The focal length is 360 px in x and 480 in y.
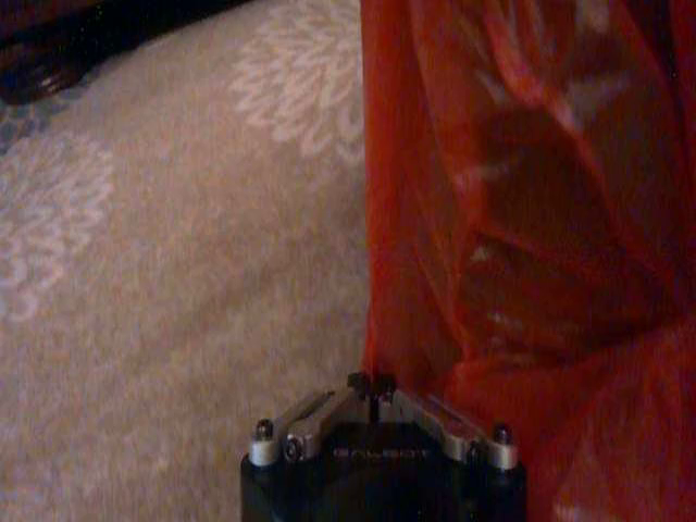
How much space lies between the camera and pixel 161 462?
256 mm

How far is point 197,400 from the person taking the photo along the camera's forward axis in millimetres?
275

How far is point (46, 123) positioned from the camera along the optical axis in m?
0.531

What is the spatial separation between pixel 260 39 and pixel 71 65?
0.321 metres

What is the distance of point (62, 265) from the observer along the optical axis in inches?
14.61

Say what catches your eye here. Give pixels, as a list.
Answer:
- garbage bag [523,218]

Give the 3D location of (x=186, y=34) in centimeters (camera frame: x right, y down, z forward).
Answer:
(-29.3, -30.6, 61.7)

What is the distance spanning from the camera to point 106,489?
0.825 feet

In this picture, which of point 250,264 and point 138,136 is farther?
point 138,136

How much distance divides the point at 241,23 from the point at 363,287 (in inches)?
19.03

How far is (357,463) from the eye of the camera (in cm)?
13.1

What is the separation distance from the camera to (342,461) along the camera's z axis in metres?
0.131

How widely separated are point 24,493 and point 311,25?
54.6 cm

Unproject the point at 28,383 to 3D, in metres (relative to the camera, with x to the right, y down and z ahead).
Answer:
(-0.282, 0.076, 0.305)

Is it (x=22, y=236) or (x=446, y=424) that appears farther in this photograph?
(x=22, y=236)

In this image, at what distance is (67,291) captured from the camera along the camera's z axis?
351mm

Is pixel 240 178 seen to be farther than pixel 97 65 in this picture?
No

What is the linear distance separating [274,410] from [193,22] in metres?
0.602
